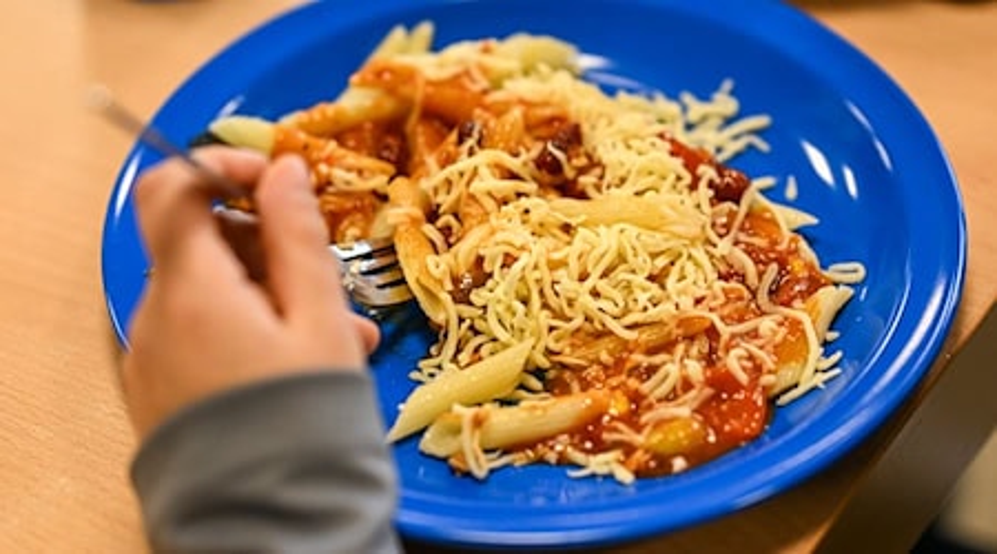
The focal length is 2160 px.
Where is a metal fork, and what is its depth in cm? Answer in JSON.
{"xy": [353, 258], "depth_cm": 63.0}
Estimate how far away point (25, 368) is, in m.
0.62
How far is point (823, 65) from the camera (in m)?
0.69
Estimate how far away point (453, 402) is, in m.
0.59
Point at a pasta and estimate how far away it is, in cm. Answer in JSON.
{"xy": [568, 255], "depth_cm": 62.4}
